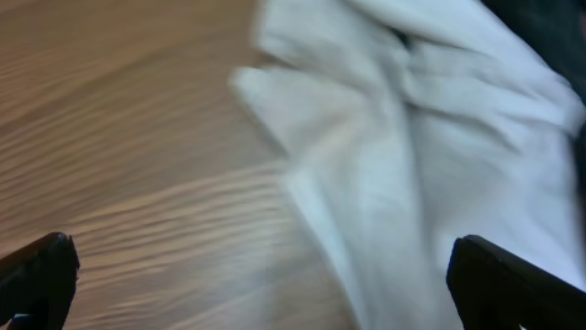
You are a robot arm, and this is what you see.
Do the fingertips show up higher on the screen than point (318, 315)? yes
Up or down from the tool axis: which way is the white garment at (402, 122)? down
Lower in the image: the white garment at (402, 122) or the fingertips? the fingertips
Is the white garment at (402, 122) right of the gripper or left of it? right
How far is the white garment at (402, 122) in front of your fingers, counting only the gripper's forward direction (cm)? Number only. 16.4
